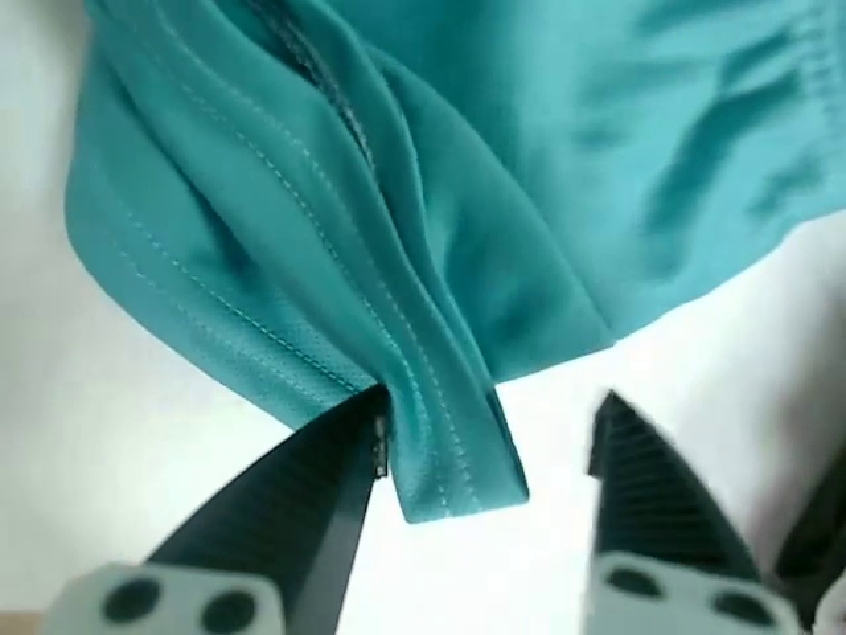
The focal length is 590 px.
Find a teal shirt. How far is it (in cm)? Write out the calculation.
Position in the image: (436, 451)
Edges: (83, 261), (754, 261)
Size in pixels = 754 − 83 = 671 px
Actual size ≈ 15.3 cm
Distance from the camera = focal length × actual size / size in pixels = 590 × 15.3 / 671 = 13.5 cm
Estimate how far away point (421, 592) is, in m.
0.168
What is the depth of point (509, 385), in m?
0.153
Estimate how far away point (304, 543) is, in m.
0.085
